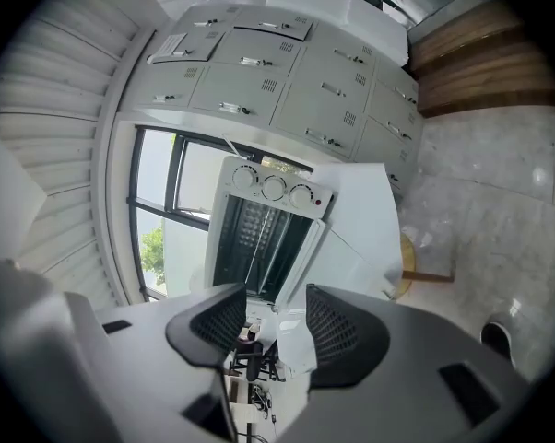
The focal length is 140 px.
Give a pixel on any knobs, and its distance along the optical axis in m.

(274, 189), 0.275 m

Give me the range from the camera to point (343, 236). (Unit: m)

0.269 m

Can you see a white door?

yep

